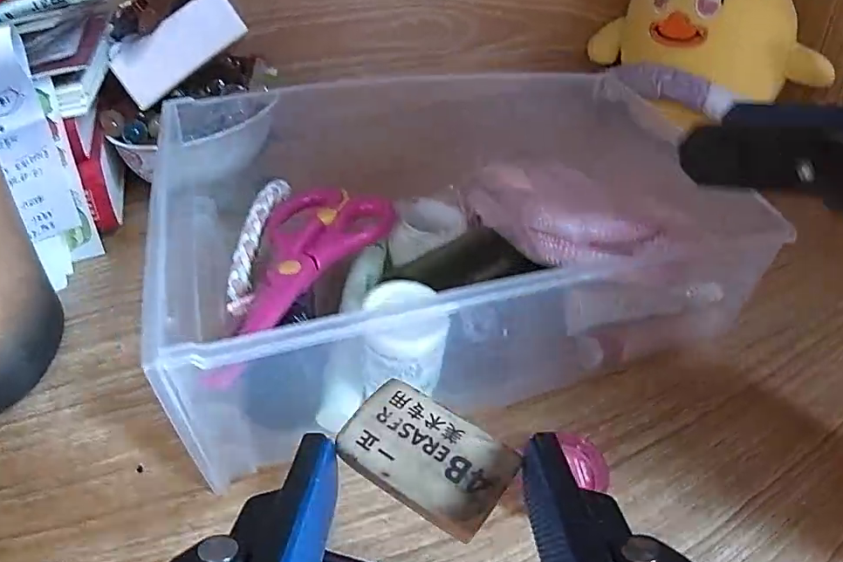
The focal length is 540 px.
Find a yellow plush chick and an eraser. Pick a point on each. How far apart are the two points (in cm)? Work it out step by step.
Yellow plush chick: at (710, 11), depth ≈ 30.3 cm
Eraser: at (420, 452), depth ≈ 12.1 cm
Difference in the image plane ≈ 32.1 cm
Depth difference = 30.3 - 12.1 = 18.2 cm
Total distance = sqrt(difference in the image plane^2 + depth difference^2) = sqrt(32.1^2 + 18.2^2) = 36.9 cm
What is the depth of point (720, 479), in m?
0.196
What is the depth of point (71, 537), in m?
0.154
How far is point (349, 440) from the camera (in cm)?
12.3
